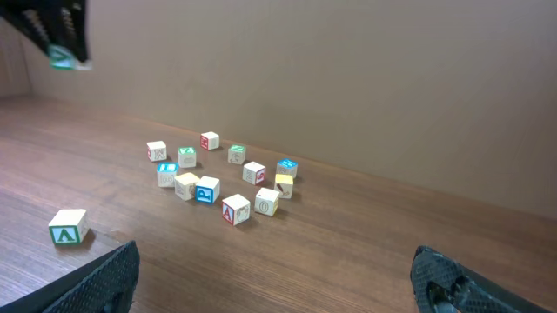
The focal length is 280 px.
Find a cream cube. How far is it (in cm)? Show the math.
Pixel: (265, 207)
Edges: (263, 213), (269, 189)
Size in pixels = √((269 - 263)² + (213 - 189)²) = 25 px
Real size ≈ 3.7 cm
Distance = focal length · real size / size in pixels = 280 · 3.7 / 25 = 41.4 cm
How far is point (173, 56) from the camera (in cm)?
67.3
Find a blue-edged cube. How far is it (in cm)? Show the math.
Pixel: (207, 187)
Edges: (205, 203), (209, 177)
Size in pixels = √((209 - 205)² + (203 - 177)²) = 26 px
Real size ≈ 4.1 cm
Distance = focal length · real size / size in pixels = 280 · 4.1 / 26 = 44.2 cm
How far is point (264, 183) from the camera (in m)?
0.52
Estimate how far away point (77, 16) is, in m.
0.32
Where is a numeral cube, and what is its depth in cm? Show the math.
Pixel: (68, 225)
Edges: (68, 209), (70, 244)
Size in pixels = √((70 - 68)² + (244 - 209)²) = 35 px
Real size ≈ 4.2 cm
Distance = focal length · real size / size in pixels = 280 · 4.2 / 35 = 33.6 cm
